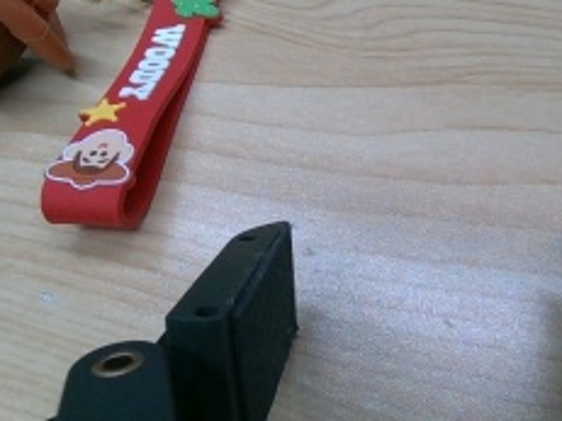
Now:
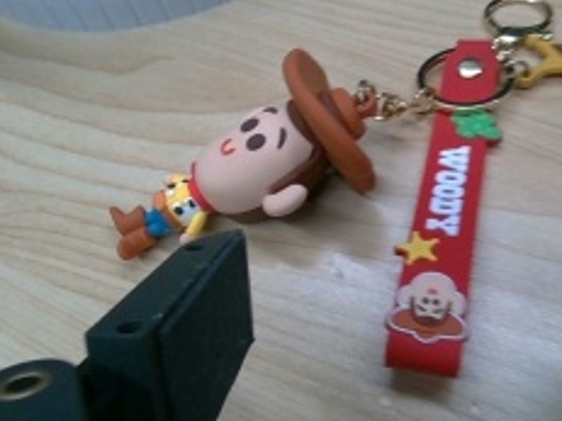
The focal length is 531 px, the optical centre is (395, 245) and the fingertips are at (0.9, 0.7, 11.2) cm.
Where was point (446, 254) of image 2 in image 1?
[129, 114]
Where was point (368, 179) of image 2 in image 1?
[55, 48]
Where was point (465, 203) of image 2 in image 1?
[166, 73]
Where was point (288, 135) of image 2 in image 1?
out of view
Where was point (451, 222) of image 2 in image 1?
[145, 89]
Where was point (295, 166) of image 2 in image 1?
out of view
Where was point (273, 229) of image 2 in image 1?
out of view
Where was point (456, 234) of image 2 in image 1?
[145, 98]
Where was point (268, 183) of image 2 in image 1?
out of view
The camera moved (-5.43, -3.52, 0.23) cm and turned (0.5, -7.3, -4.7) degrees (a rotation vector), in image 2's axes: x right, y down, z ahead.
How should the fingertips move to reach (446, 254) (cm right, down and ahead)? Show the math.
In image 1: (129, 114)
Lens distortion: small
With the camera's turn undone = (129, 114) rotated by (-0.5, 7.3, 4.7) degrees = (220, 108)
Shift in x = 220 - 446 = -226 px
Pixels from centre = 220 - 395 = -175 px
Depth = (focal length × move right - pixels from centre × move ahead) / shift = (531 × (-5.43) - (-175) × 0.23) / (-226) = (-2883.33 - (-40.25)) / (-226) = -2843.08 / (-226) = 12.6 cm
Right of the camera = (x - centre x) × depth / focal length = (446 - 395) × 12.6 / 531 = 1.2 cm
Down from the camera = (y - centre y) × depth / focal length = (254 - 245) × 12.6 / 531 = 0.2 cm
From the fingertips = (right, down, depth) - fingertips = (1.2, 0.2, 12.6) - (0.9, 0.7, 11.2) = (0.3, -0.5, 1.4) cm
Between the fingers? maybe
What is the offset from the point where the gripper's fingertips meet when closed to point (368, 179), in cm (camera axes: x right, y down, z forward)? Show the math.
In image 1: (55, 48)
Lens distortion: small
With the camera's turn undone = (55, 48) rotated by (-0.5, 7.3, 4.7) degrees = (160, 44)
Shift in x = 160 - 368 = -208 px
Pixels from centre = 160 - 395 = -235 px
Depth = (focal length × move right - pixels from centre × move ahead) / shift = (531 × (-5.43) - (-235) × 0.23) / (-208) = (-2883.33 - (-54.05)) / (-208) = -2829.28 / (-208) = 13.6 cm
Right of the camera = (x - centre x) × depth / focal length = (368 - 395) × 13.6 / 531 = -0.7 cm
Down from the camera = (y - centre y) × depth / focal length = (179 - 245) × 13.6 / 531 = -1.7 cm
From the fingertips = (right, down, depth) - fingertips = (-0.7, -1.7, 13.6) - (0.9, 0.7, 11.2) = (-1.6, -2.4, 2.4) cm
Between the fingers? no
